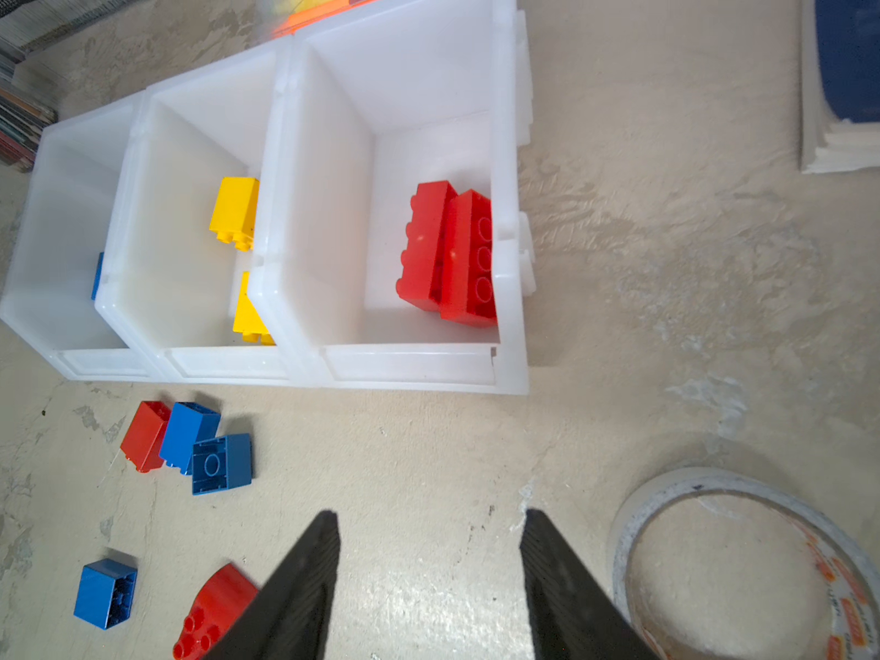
[request] If a printed copy of the photo were rotated by 180 degrees once, where would the dark blue lego near column 222, row 457 be, right or left?
[reply] right
[request] When the red lego near column 141, row 445 is dragged toward the photo's centre, which side of it leads, left or right?
[reply] right
[request] Moving sideways at a steady speed, the red lego near column 141, row 445 would exit the picture slowest by heading which way, right or left?
[reply] right
